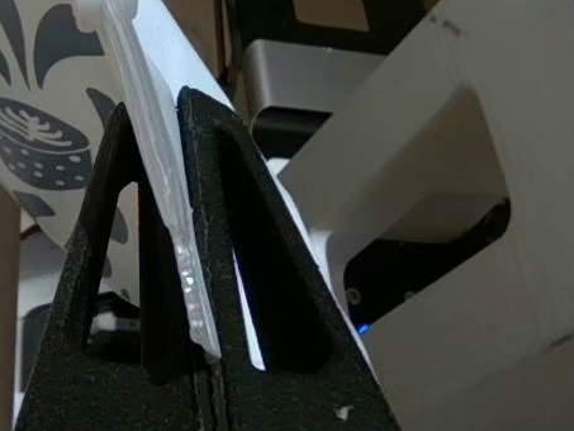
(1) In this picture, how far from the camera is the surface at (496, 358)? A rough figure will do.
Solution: 31 cm
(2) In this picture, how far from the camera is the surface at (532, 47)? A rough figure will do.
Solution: 29 cm
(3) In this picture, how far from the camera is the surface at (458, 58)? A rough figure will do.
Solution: 33 cm
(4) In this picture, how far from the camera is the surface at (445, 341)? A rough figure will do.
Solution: 33 cm
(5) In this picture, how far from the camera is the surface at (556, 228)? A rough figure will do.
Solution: 28 cm
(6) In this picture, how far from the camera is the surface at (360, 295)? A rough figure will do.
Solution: 49 cm
